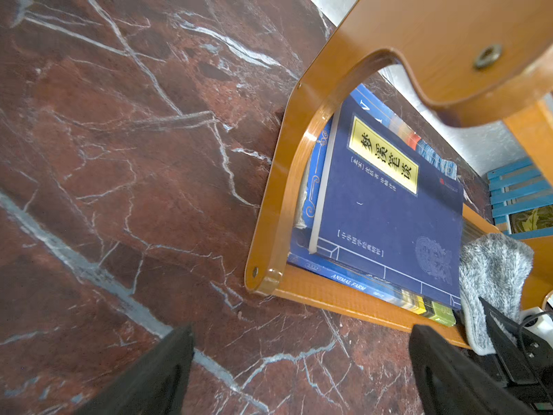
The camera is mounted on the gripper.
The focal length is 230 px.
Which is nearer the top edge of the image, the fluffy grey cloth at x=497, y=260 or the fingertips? The fluffy grey cloth at x=497, y=260.
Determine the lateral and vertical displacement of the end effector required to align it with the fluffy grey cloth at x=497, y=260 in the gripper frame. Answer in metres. 0.235m to the right and 0.091m down.
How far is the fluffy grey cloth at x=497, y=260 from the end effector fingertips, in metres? 0.298m.
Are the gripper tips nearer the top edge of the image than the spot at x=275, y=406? Yes.
